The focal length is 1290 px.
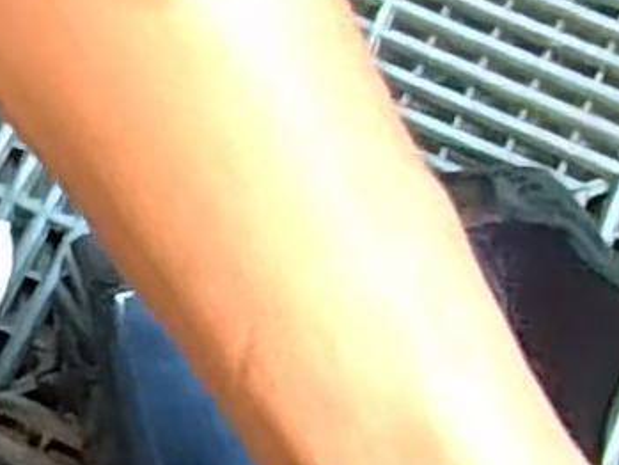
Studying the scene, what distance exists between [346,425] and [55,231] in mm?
256

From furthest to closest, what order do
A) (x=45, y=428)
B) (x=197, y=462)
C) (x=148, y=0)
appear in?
(x=45, y=428) → (x=197, y=462) → (x=148, y=0)

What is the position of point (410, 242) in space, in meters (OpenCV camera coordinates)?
(0.015, 0.001, 0.200)

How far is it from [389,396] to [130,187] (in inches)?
2.05

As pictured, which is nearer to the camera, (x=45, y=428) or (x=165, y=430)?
(x=165, y=430)

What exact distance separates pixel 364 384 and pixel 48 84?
69 millimetres

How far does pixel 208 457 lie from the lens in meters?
0.340

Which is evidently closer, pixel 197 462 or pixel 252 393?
pixel 252 393

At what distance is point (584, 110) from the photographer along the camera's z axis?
0.469 m

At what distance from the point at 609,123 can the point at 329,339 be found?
0.297 metres

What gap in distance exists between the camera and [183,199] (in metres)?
0.199

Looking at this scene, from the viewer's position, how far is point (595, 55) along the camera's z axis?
1.563ft

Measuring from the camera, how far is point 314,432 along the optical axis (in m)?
0.202

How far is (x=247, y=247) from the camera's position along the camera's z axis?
19.7 cm

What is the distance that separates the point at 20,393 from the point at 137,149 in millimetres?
235

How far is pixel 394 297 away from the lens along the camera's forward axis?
0.646 ft

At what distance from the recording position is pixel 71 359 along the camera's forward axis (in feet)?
1.363

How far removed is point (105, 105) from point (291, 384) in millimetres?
53

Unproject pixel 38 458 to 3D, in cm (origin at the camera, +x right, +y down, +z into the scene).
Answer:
(-8.7, 7.3, 40.8)

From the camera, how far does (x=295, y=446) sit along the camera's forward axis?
0.205 m

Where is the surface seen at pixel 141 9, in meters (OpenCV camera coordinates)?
(-0.026, -0.034, 0.194)

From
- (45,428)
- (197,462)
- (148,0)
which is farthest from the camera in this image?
(45,428)
